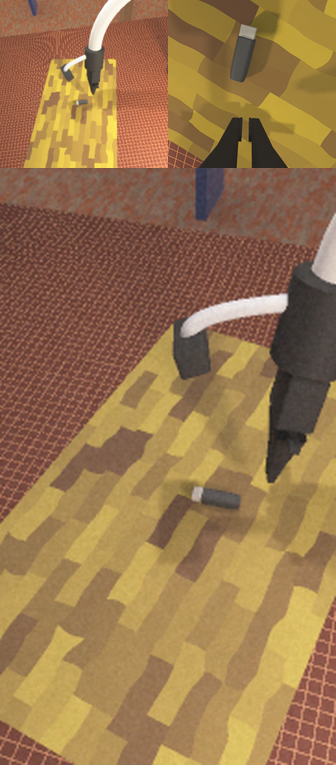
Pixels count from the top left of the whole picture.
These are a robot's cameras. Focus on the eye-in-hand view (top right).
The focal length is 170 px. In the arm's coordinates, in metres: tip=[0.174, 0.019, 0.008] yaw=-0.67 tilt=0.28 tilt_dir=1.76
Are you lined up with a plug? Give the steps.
Plug: at (243, 53)
Going straight down, the gripper lands at: (252, 105)
Offset right in the picture ≈ -0.007 m
Offset up in the picture ≈ 0.051 m
Picture right, in the arm's axes = (cos(yaw), sin(yaw)) = (cos(-0.67), sin(-0.67)) = (0.784, -0.621)
Picture up, in the arm's axes = (-sin(yaw), cos(yaw)) = (0.621, 0.784)
Move = offset right × picture right + offset up × picture up = -0.007 × (0.784, -0.621) + 0.051 × (0.621, 0.784) = (0.026, 0.044) m
New position = tip + move = (0.174, 0.019) + (0.026, 0.044) = (0.200, 0.063) m
Length of the move = √(0.026² + 0.044²) = 0.051 m
Lined up (within 0.02 m)? 0.051 ≥ 0.02, so no
